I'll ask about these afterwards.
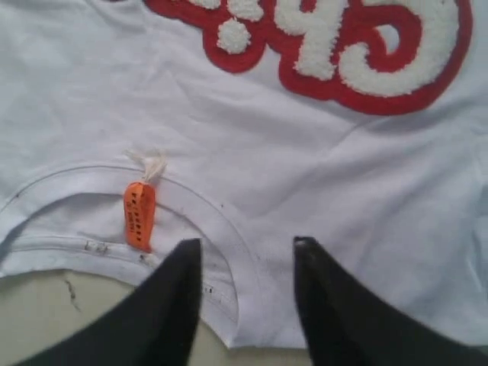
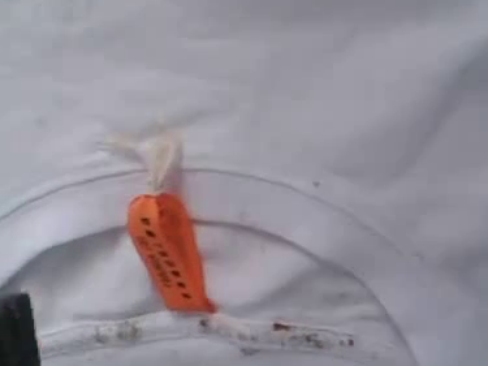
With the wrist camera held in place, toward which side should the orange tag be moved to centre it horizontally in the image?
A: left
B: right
B

